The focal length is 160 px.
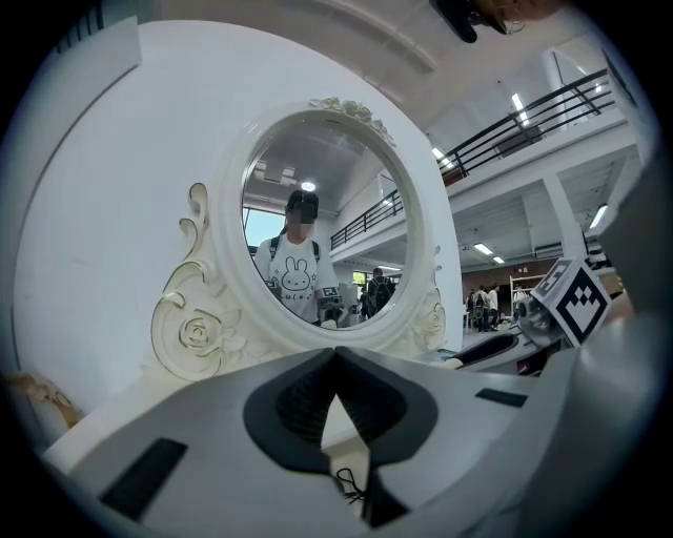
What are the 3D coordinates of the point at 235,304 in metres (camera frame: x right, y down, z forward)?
(-0.145, 0.055, 0.205)

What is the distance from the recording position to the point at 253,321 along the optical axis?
8.20 inches

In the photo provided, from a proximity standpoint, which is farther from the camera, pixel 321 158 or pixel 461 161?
pixel 461 161

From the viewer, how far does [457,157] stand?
7.382 feet

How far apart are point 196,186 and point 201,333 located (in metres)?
0.221

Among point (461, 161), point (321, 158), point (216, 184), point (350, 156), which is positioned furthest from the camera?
point (461, 161)

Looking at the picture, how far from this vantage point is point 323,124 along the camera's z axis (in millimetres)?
370

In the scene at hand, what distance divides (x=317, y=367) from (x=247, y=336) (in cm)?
18.9

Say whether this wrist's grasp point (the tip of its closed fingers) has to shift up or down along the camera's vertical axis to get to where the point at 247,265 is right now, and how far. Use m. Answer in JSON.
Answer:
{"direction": "up", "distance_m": 0.055}

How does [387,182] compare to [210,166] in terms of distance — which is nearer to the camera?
[210,166]

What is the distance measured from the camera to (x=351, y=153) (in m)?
0.422

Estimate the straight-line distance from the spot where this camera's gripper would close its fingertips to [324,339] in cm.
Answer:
15.4

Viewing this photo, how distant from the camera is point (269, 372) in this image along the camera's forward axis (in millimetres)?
63

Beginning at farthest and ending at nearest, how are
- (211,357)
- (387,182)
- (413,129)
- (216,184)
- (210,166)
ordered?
1. (413,129)
2. (387,182)
3. (210,166)
4. (216,184)
5. (211,357)

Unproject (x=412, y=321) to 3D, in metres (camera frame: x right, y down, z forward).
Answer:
(0.184, 0.130, 0.344)

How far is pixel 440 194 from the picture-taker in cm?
65.1

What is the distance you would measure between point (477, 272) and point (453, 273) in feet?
22.646

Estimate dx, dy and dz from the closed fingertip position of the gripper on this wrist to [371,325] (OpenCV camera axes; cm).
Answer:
(6.9, 7.1, 20.8)

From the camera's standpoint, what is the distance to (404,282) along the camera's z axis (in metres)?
0.401

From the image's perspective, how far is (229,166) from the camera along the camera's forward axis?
215 millimetres

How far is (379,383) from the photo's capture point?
0.058 metres

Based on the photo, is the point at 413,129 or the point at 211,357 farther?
the point at 413,129

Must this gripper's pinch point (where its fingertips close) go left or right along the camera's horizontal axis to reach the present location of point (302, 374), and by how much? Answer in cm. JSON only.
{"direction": "left", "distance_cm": 2.3}

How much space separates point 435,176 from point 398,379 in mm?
962

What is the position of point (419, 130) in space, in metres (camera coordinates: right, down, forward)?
(0.545, -0.884, 0.768)

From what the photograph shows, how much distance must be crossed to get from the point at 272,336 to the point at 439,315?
0.425 meters

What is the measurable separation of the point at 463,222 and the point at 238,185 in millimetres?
3885
